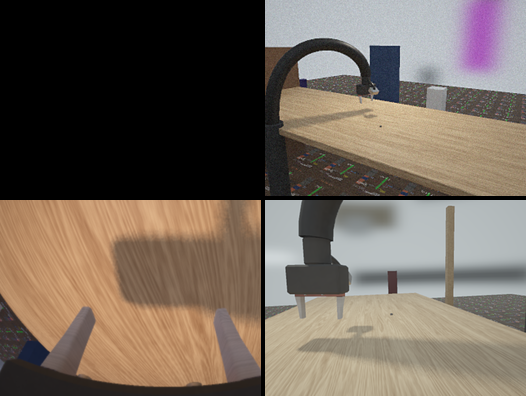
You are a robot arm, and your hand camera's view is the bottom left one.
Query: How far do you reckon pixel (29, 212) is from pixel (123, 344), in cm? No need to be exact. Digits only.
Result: 18
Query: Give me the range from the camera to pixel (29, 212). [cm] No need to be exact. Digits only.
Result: 13
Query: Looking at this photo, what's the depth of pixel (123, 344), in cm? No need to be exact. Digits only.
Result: 22
